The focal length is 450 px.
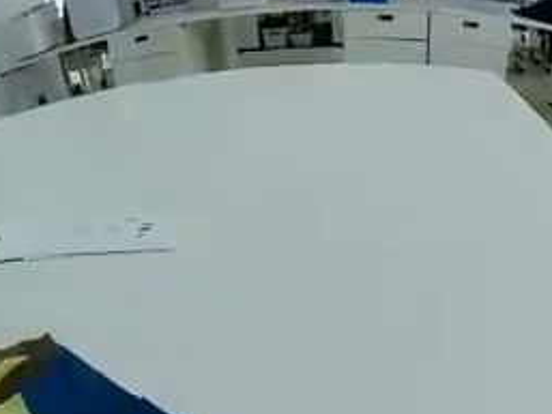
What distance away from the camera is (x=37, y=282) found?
1.253 feet

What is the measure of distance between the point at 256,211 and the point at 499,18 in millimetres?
2055

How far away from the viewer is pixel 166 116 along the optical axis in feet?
2.376

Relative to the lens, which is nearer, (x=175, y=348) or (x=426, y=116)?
(x=175, y=348)

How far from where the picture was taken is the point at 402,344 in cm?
27.1

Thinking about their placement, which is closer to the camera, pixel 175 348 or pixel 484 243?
pixel 175 348

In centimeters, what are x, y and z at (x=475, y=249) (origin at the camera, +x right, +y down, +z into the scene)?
(16.4, 3.0, 34.8)

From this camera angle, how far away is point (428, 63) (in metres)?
2.063

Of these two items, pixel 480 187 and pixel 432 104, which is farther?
pixel 432 104

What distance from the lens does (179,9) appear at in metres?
2.480

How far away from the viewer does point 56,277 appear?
38.3 cm

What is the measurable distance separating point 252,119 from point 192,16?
1782mm

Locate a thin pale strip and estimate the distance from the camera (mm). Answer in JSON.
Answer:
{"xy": [52, 239], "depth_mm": 443}

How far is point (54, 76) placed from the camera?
278.9cm

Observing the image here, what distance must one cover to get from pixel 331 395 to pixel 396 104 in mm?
522

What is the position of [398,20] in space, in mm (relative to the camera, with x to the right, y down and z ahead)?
(545, -916, 1974)

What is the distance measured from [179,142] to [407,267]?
0.385 meters

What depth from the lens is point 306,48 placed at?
4.525m
